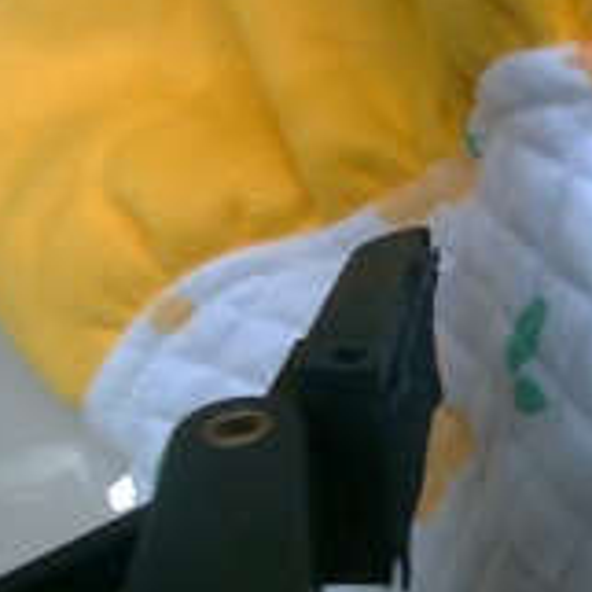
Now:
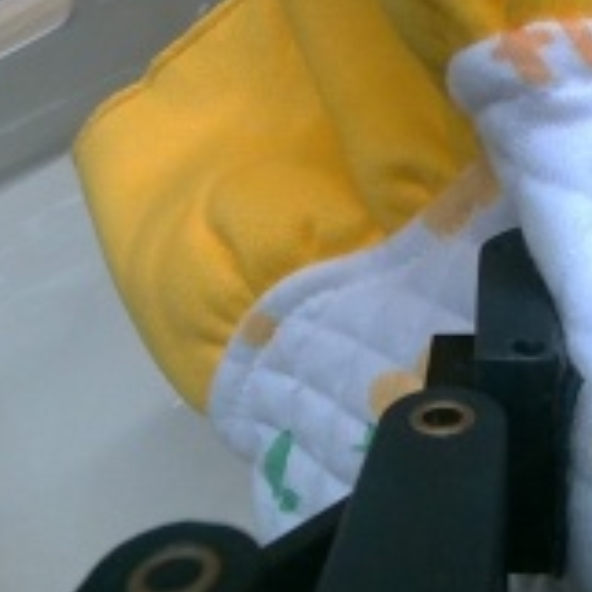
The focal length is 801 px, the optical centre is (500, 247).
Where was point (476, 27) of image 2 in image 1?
moved
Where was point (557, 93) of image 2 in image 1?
moved
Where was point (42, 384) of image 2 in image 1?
hidden
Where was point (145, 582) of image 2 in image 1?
on the gripper
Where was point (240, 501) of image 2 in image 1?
hidden
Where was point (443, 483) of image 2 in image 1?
on the gripper
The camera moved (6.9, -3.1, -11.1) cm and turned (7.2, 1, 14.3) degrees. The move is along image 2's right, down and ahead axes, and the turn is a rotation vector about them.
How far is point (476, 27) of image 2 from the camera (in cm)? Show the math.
Match in image 1: it moved, so can't triangulate
Depth ≈ 9.3 cm
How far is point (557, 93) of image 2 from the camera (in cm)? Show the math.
Match in image 1: it moved, so can't triangulate
Depth ≈ 8.7 cm
